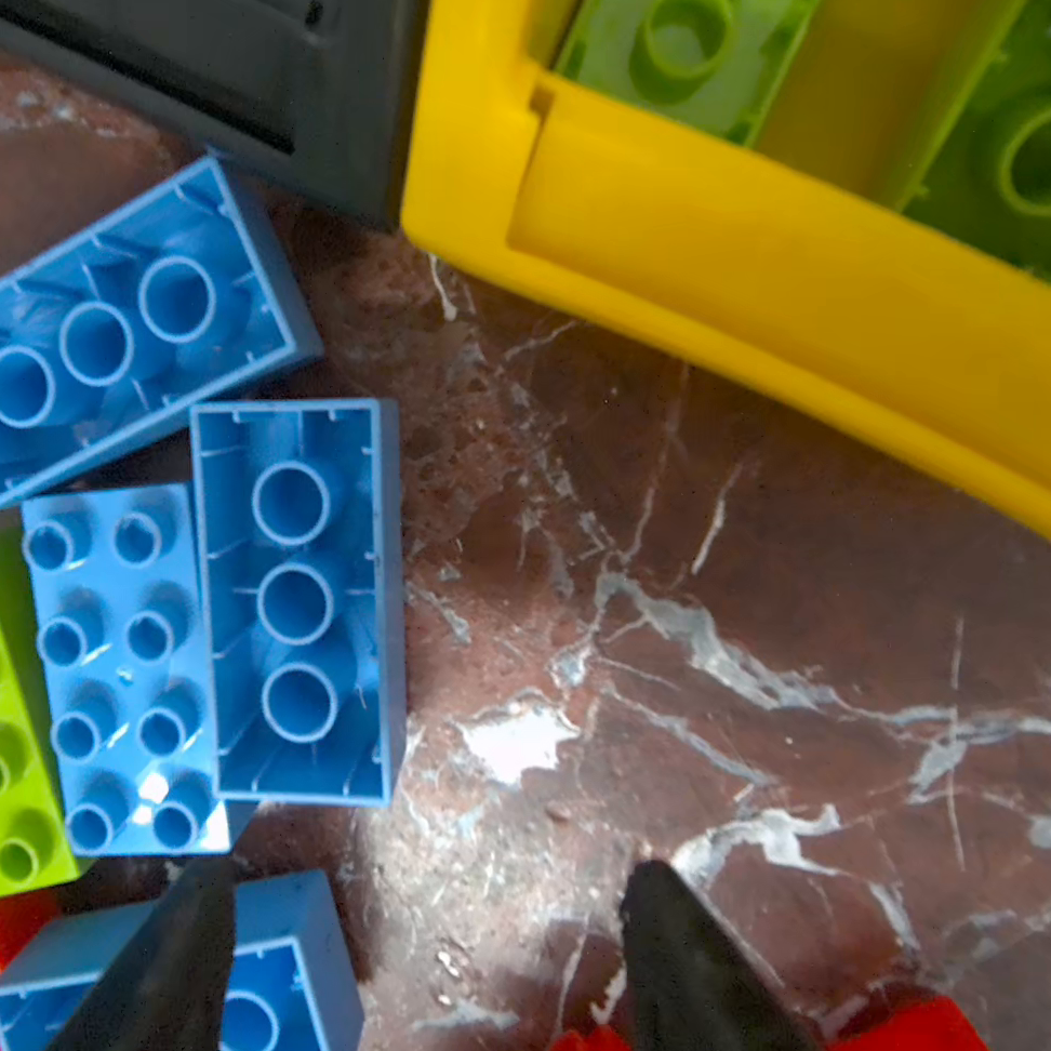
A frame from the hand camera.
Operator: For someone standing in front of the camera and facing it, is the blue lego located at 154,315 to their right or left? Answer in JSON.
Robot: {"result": "right"}
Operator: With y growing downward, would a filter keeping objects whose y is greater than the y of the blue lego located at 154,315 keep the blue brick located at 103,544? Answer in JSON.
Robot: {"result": "yes"}
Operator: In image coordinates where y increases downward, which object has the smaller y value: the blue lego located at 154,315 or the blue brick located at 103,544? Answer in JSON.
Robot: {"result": "the blue lego"}
